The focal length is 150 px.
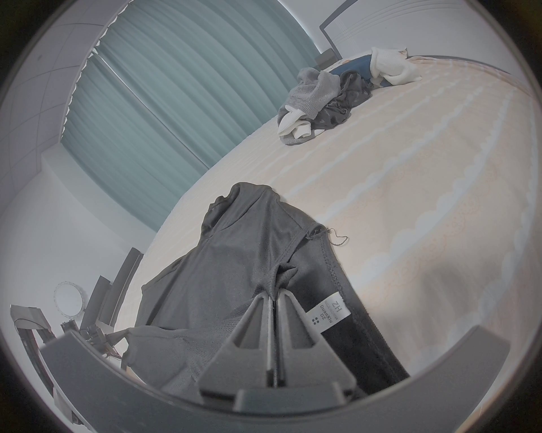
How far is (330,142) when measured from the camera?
0.812 feet

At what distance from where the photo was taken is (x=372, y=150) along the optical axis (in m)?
0.169

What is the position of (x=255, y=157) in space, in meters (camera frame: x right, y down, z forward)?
(-0.054, -0.211, 0.495)

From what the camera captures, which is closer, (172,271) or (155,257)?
(172,271)

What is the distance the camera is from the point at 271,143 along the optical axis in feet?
1.563

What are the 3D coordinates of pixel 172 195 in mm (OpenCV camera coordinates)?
(-1314, -285, 1735)

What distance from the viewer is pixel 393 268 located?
0.084m

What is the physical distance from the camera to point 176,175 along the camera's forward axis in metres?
1.559

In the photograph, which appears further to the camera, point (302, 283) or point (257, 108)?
point (257, 108)

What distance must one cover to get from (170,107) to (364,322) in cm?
184.0

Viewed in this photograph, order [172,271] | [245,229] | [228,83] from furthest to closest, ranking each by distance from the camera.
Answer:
[228,83] → [172,271] → [245,229]

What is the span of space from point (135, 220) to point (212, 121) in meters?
1.980

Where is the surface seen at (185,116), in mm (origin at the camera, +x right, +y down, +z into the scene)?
(-852, -993, 1150)

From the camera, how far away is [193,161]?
1480 millimetres

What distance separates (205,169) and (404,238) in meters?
1.803

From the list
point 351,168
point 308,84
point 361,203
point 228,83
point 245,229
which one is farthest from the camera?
point 228,83

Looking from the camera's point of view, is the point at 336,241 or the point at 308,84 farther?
the point at 308,84

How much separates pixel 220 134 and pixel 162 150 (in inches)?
28.29

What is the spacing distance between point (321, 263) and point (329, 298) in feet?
0.108

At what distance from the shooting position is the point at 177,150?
136.8 cm

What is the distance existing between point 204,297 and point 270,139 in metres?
0.555

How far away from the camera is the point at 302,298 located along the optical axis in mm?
114

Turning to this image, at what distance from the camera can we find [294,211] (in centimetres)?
17.5
